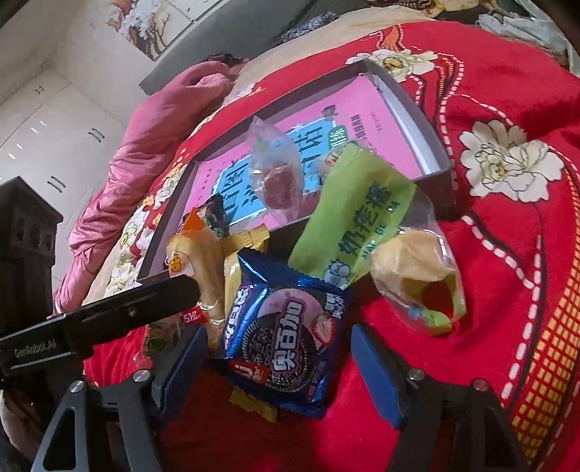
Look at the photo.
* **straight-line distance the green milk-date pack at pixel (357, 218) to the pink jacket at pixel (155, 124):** 0.829 meters.
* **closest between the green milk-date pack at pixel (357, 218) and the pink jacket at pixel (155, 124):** The green milk-date pack.
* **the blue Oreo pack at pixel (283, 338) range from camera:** 0.102 meters.
